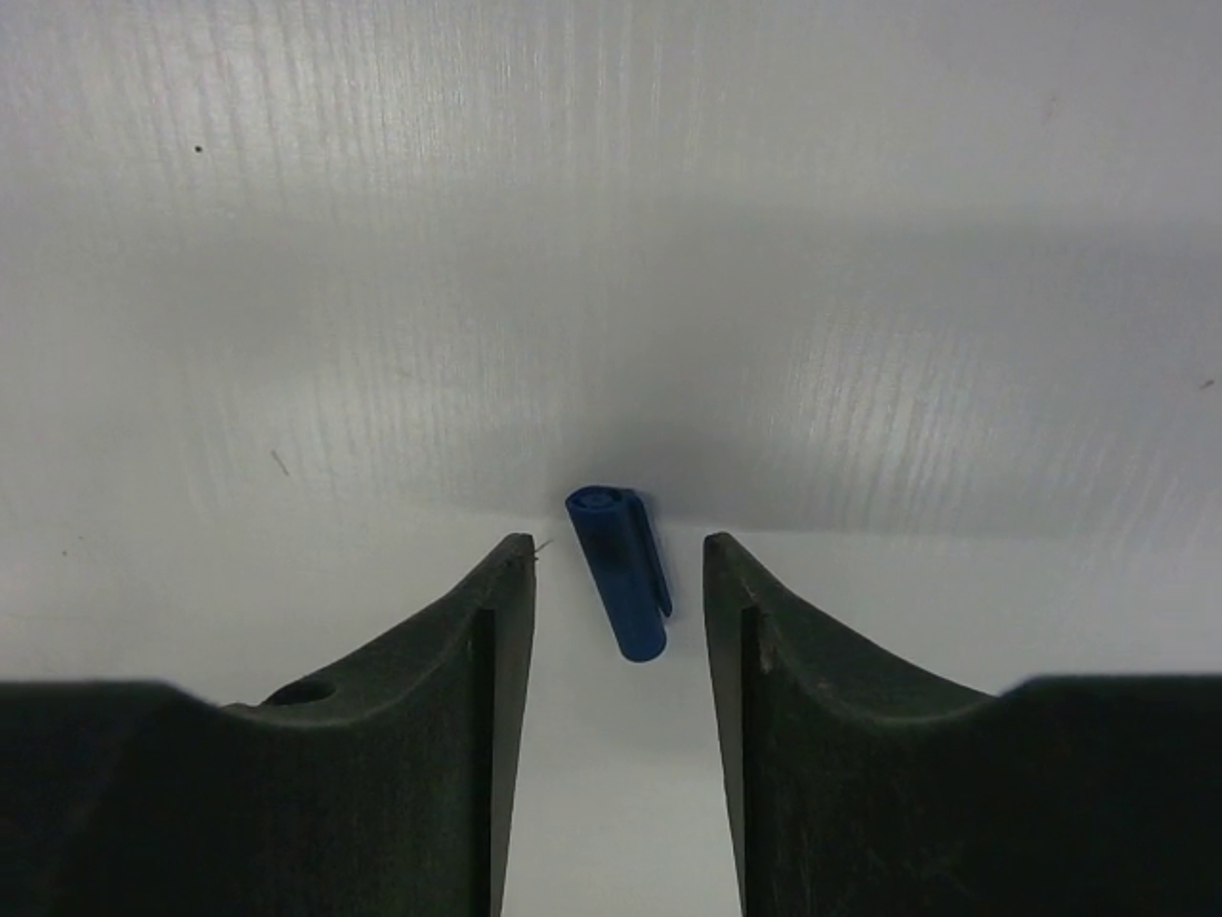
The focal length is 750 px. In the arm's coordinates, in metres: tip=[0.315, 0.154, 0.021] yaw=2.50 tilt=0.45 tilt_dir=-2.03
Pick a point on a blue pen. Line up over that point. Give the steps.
Blue pen: at (608, 516)
Going straight down, the gripper lands at: (618, 546)
Offset right in the picture ≈ -0.001 m
Offset up in the picture ≈ 0.007 m
Picture right, in the arm's axes = (cos(yaw), sin(yaw)) = (cos(2.50), sin(2.50)) = (-0.801, 0.598)
Picture up, in the arm's axes = (-sin(yaw), cos(yaw)) = (-0.598, -0.801)
Move = offset right × picture right + offset up × picture up = -0.001 × (-0.801, 0.598) + 0.007 × (-0.598, -0.801) = (-0.003, -0.006) m
Goal = tip + move = (0.315, 0.154) + (-0.003, -0.006) = (0.312, 0.148) m
Length of the move = √((-0.003)² + (-0.006)²) = 0.007 m
Lined up before the move (within 0.02 m)? 0.007 < 0.02, so yes
